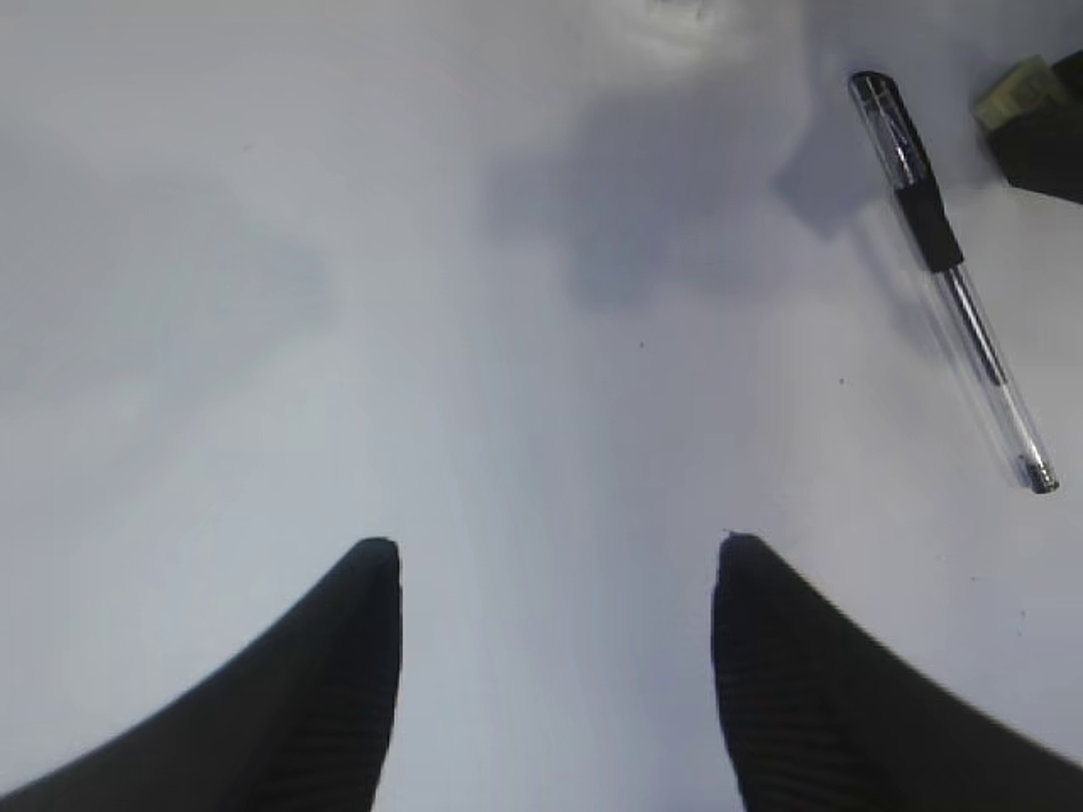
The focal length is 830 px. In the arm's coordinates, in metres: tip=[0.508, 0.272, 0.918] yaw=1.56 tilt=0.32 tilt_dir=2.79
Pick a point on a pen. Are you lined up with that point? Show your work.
Pen: at (874, 92)
Going straight down, the gripper lands at: (500, 447)
Offset right in the picture ≈ 0.116 m
Offset up in the picture ≈ 0.113 m
Picture right, in the arm's axes = (cos(yaw), sin(yaw)) = (cos(1.56), sin(1.56)) = (0.011, 1.000)
Picture up, in the arm's axes = (-sin(yaw), cos(yaw)) = (-1.000, 0.011)
Move = offset right * picture right + offset up * picture up = 0.116 * (0.011, 1.000) + 0.113 * (-1.000, 0.011) = (-0.112, 0.117) m
Target = tip + move = (0.508, 0.272) + (-0.112, 0.117) = (0.396, 0.389) m
Length of the move = sqrt((-0.112)^2 + 0.117^2) = 0.162 m
Lined up (within 0.02 m)? 0.162 >= 0.02, so no
